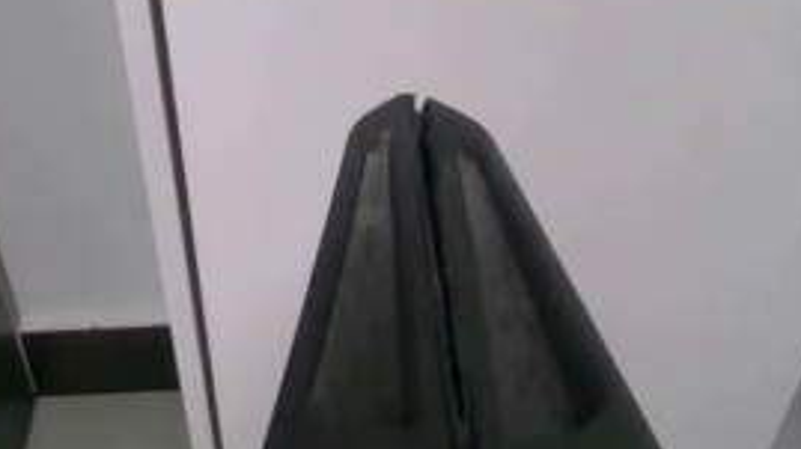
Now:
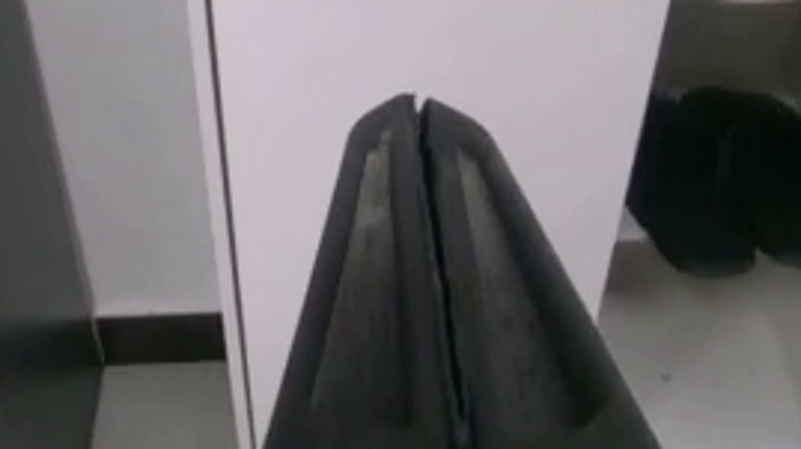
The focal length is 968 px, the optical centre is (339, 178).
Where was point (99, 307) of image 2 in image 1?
[25, 321]
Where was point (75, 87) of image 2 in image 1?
out of view
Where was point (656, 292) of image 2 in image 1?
out of view
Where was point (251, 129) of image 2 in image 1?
out of view
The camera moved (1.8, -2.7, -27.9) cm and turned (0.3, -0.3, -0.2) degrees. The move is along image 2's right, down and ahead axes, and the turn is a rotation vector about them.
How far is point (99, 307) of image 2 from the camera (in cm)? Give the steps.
In image 1: (25, 321)
Lens distortion: small
With the camera's turn undone = (25, 321) rotated by (-0.3, 0.3, 0.2) degrees = (30, 325)
Disparity in x = 30 − 99 = -69 px
Pixels from centre = 30 − 339 = -309 px
Depth = (focal length × move right − pixels from centre × move ahead) ÷ disparity = (968 × 1.8 − (-309) × (-27.9)) ÷ (-69) = (1742.4 − 8621.1) ÷ (-69) = -6878.7 ÷ (-69) = 99.7 cm
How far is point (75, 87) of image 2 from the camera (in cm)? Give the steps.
In image 1: out of view, so can't triangulate
Depth ≈ 85.5 cm
